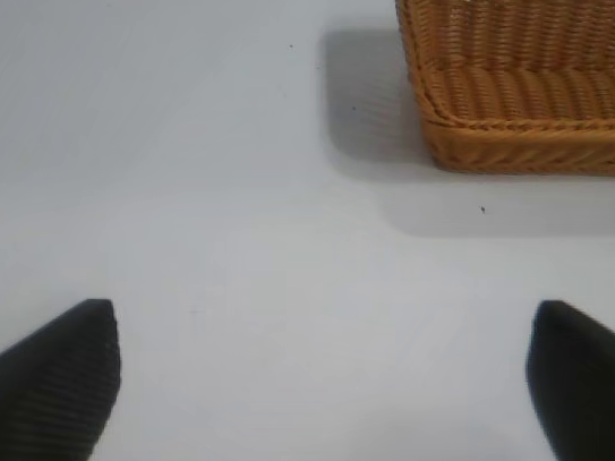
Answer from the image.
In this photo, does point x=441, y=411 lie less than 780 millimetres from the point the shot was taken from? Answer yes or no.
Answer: Yes
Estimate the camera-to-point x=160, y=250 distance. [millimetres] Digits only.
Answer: 397
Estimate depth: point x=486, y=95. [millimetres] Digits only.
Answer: 476
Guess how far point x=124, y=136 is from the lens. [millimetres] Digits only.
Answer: 454
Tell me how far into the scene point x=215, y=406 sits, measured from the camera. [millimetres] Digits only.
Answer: 338
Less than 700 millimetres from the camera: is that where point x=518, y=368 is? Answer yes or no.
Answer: Yes
